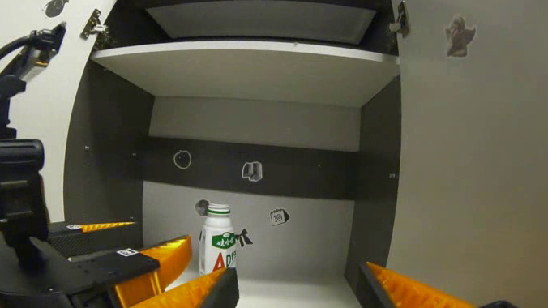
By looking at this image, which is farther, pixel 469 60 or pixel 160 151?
pixel 160 151

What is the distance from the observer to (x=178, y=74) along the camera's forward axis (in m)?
0.412

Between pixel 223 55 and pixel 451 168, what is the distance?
1.045 feet

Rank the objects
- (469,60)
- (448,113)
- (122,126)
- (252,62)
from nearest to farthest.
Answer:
1. (469,60)
2. (448,113)
3. (252,62)
4. (122,126)

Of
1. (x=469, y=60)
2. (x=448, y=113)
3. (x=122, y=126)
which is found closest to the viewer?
(x=469, y=60)

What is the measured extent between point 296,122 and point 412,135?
12.25 inches

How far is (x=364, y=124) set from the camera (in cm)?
50.1

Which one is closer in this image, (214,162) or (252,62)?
(252,62)

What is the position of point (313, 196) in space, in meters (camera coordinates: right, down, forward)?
(0.081, 0.100, 0.523)

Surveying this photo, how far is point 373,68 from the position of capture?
327 mm

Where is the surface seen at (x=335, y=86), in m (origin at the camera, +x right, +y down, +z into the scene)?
(0.104, -0.132, 0.418)

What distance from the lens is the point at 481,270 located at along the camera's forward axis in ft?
0.363

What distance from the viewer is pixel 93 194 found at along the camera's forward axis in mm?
367

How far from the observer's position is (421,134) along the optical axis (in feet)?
0.746

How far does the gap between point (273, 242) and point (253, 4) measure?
0.549m

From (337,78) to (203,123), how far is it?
1.006 ft

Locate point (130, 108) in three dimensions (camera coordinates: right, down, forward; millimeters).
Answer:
(-299, -107, 470)

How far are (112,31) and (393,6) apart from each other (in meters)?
0.462

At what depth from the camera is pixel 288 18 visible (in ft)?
1.516

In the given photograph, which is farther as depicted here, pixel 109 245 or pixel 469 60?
pixel 109 245

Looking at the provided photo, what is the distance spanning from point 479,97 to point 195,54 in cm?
34.6

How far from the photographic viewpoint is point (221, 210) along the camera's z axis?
387mm

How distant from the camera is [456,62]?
161mm
